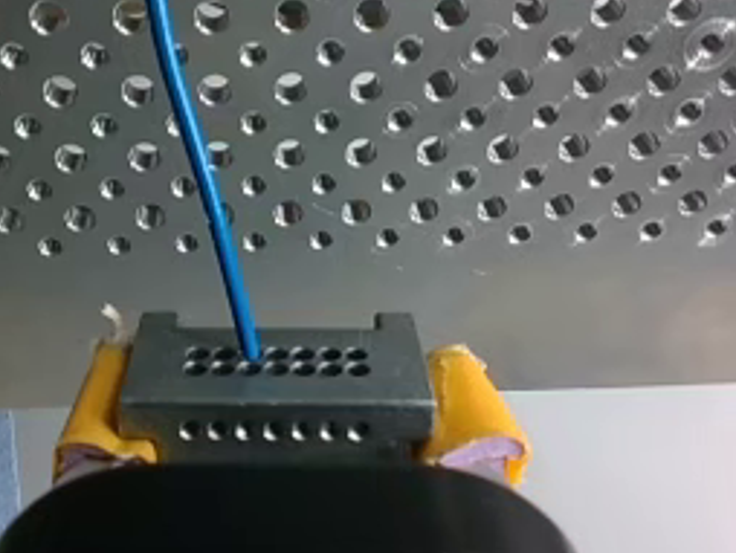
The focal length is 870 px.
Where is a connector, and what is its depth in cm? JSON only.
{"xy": [270, 380], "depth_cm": 11.7}
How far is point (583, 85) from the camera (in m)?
0.239
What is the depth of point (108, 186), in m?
0.249
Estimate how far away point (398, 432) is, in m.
0.117
